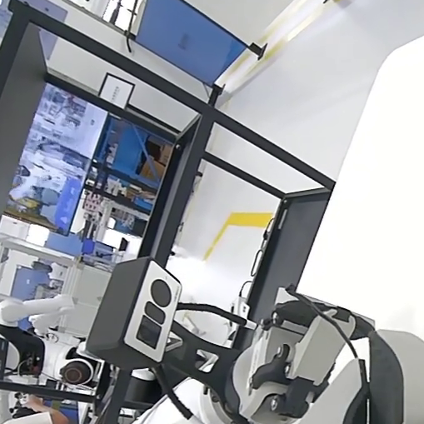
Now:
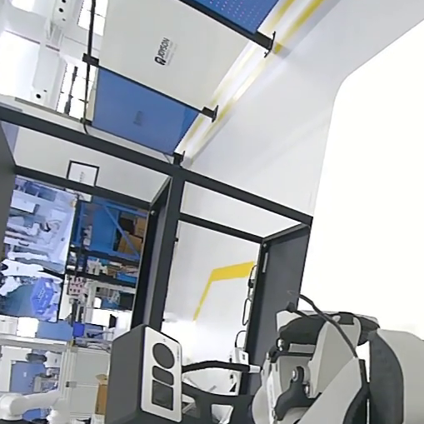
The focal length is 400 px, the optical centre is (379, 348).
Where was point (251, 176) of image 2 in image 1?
[287, 124]
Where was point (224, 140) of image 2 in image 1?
[267, 81]
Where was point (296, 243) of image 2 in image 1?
[315, 206]
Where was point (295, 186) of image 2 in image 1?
[326, 146]
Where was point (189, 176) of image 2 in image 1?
[219, 117]
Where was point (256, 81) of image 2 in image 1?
[311, 26]
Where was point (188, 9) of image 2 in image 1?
out of view
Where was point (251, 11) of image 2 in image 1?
out of view
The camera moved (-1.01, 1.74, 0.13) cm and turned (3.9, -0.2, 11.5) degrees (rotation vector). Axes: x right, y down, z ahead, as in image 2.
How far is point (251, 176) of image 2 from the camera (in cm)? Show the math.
Match in image 1: (287, 124)
Lens distortion: too large to triangulate
Estimated depth ≈ 273.4 cm
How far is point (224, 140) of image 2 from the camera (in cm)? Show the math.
Match in image 1: (267, 81)
Lens distortion: too large to triangulate
Estimated depth ≈ 341.3 cm
